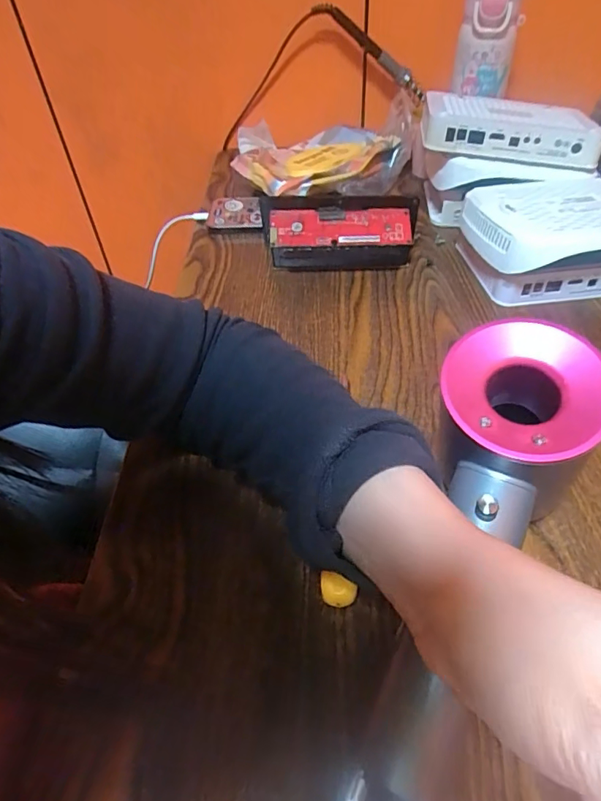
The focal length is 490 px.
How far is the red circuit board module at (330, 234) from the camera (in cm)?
48.1
